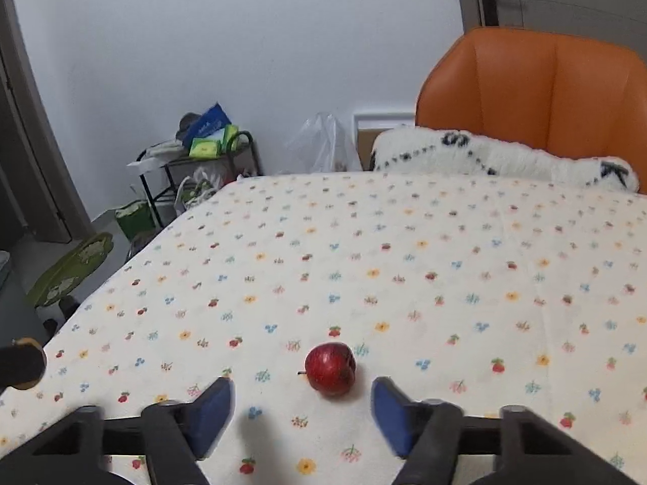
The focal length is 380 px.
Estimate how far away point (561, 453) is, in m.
0.065
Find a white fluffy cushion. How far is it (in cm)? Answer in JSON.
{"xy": [492, 156], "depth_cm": 51.5}
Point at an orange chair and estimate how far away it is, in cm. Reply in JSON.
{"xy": [544, 103], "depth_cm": 50.0}
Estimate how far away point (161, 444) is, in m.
0.074
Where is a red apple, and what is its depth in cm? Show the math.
Position in the image: (330, 368)
Edge pixels: (330, 342), (330, 398)
Apparent size = 398 − 342 = 56 px
Actual size ≈ 2.6 cm
Distance = focal length × actual size / apparent size = 380 × 2.6 / 56 = 17.6 cm
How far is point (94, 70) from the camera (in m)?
1.698
